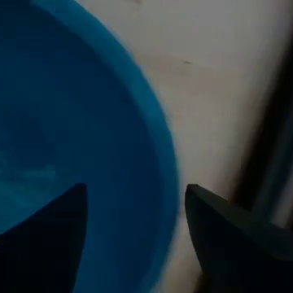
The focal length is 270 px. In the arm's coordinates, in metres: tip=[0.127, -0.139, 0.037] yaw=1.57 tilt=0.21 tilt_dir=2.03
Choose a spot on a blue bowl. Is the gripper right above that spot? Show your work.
Blue bowl: at (9, 121)
Spot straight below the gripper: (109, 155)
Error right in the picture ≈ -0.056 m
Error up in the picture ≈ 0.022 m
Picture right, in the arm's axes = (cos(yaw), sin(yaw)) = (cos(1.57), sin(1.57)) = (0.001, 1.000)
Picture up, in the arm's axes = (-sin(yaw), cos(yaw)) = (-1.000, 0.001)
Move = error right * picture right + error up * picture up = -0.056 * (0.001, 1.000) + 0.022 * (-1.000, 0.001) = (-0.022, -0.056) m
Goal = tip + move = (0.127, -0.139) + (-0.022, -0.056) = (0.105, -0.195) m
Length of the move = sqrt((-0.022)^2 + (-0.056)^2) = 0.060 m
Lined up (within 0.02 m)? 0.060 >= 0.02, so no
